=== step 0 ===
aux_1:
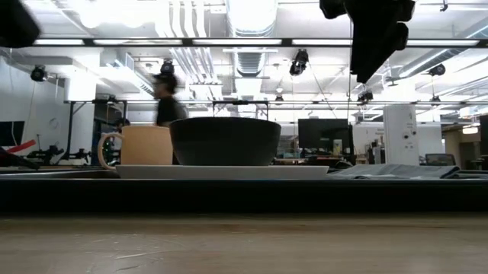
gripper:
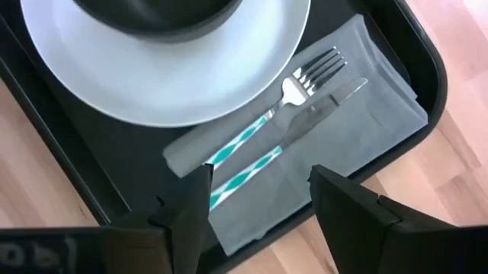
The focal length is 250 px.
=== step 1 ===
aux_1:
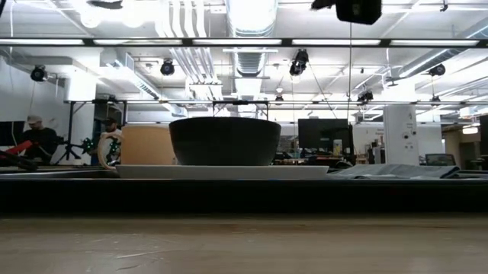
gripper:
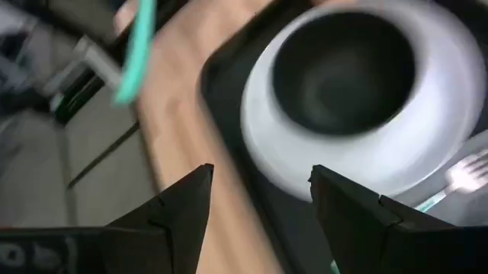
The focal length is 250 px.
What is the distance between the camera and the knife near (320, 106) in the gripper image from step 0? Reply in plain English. Around 9.5 in.
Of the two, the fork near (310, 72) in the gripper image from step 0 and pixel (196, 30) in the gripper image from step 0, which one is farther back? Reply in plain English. The fork near (310, 72) in the gripper image from step 0, by depth.
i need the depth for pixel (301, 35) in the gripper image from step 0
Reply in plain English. Roughly 8.9 in from the viewpoint.
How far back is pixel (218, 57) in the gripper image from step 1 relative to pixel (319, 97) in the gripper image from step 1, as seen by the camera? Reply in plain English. 4.3 in more distance.
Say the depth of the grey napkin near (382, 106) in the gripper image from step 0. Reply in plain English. 9.3 in.
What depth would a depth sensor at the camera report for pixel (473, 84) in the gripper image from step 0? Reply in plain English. It's 10.1 in away.
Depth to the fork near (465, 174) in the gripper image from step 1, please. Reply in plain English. I'd say 9.5 in.
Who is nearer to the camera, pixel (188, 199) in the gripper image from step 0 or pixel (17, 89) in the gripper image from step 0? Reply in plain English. Pixel (188, 199) in the gripper image from step 0 is closer.
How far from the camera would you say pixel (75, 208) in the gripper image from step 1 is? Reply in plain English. Looks like 76.7 in.
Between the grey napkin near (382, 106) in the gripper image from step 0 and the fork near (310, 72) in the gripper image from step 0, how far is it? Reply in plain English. 3.0 in
